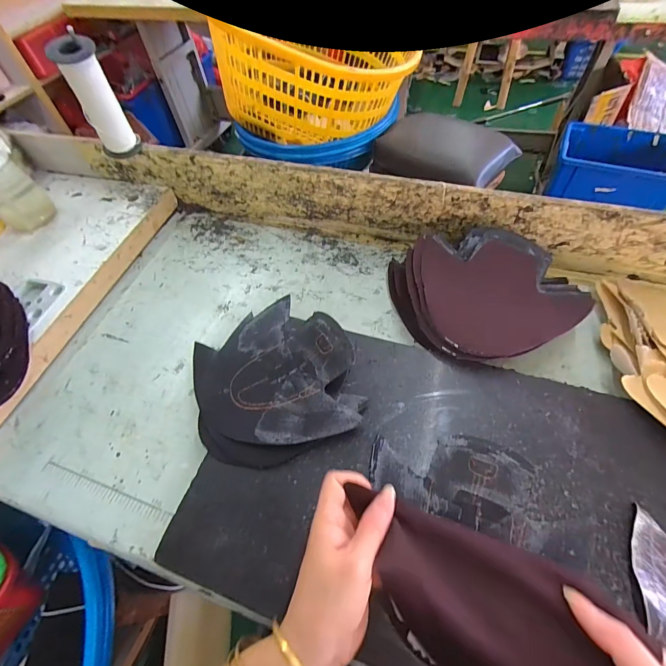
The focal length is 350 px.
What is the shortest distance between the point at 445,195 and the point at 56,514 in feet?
2.001

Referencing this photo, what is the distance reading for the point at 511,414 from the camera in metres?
0.376

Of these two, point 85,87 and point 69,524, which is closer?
point 69,524

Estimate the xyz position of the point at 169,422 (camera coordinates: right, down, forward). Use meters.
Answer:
(-0.200, 0.109, 0.424)

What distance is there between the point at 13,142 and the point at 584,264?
39.36 inches

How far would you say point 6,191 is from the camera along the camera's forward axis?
1.860 ft

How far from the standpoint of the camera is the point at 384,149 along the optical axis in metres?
1.007

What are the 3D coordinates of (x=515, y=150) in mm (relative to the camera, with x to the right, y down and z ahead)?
(518, -517, 983)

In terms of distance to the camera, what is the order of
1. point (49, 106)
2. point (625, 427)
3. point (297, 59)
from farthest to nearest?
1. point (49, 106)
2. point (297, 59)
3. point (625, 427)

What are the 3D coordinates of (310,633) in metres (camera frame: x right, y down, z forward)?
(-0.014, 0.191, 0.220)

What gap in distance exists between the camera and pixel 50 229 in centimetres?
59.6

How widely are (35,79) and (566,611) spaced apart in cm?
226.5

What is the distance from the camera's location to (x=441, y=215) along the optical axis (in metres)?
0.512

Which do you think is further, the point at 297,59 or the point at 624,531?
the point at 297,59

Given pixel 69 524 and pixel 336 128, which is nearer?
pixel 69 524

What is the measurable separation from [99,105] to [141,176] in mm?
140

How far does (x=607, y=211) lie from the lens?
434 millimetres

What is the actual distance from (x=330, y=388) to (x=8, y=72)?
2056 mm

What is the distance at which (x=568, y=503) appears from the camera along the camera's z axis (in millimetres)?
324

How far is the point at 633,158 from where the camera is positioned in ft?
4.066

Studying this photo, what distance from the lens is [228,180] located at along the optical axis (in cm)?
58.6

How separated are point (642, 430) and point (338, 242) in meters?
0.466

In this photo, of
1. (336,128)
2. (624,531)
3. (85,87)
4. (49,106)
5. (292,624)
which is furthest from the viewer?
(49,106)
